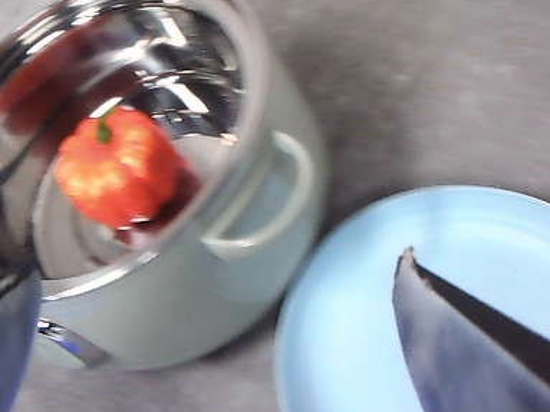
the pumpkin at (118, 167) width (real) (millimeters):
80
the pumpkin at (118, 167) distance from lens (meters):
0.40
